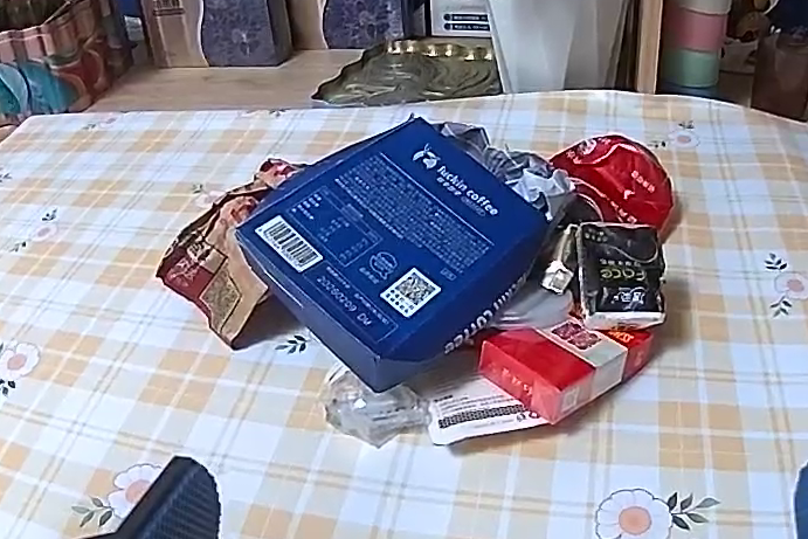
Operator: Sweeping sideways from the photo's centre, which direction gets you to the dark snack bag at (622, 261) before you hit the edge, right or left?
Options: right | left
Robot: right
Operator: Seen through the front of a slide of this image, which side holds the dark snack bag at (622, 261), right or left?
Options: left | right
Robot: right
